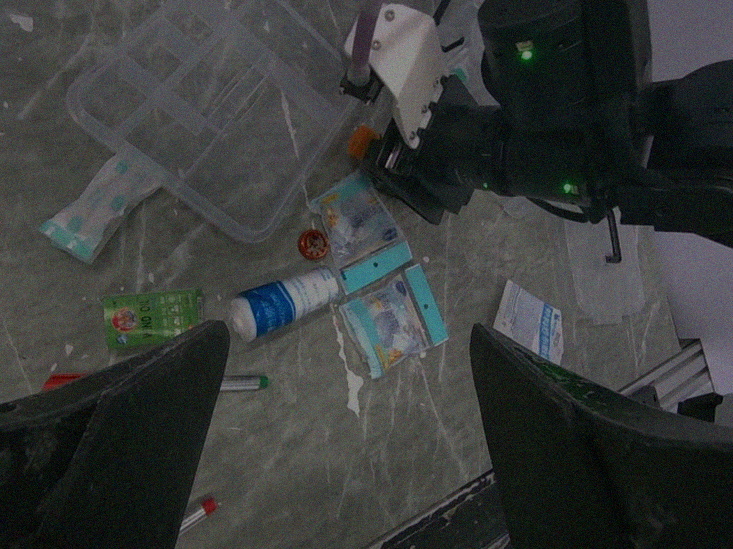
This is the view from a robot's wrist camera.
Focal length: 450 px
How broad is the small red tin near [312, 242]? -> 0.027 m
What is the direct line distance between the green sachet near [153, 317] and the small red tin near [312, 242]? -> 0.141 m
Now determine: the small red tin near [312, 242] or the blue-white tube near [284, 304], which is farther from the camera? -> the small red tin
